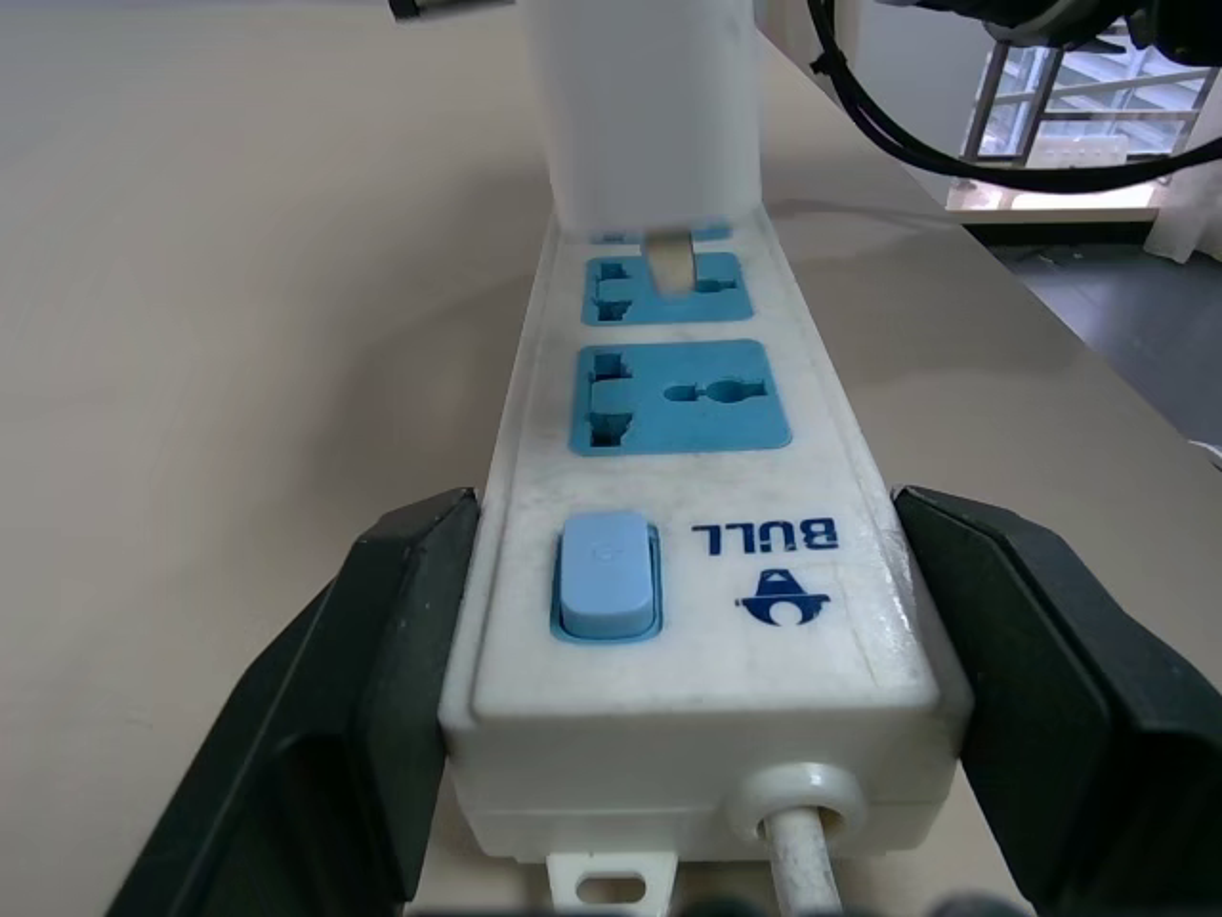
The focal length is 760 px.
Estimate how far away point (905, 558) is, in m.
0.09
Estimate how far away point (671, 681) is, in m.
0.08
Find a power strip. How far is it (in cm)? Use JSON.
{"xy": [791, 679], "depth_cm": 7.9}
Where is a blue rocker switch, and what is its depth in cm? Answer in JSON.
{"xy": [608, 597], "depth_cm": 8.5}
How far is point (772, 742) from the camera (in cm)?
7.9
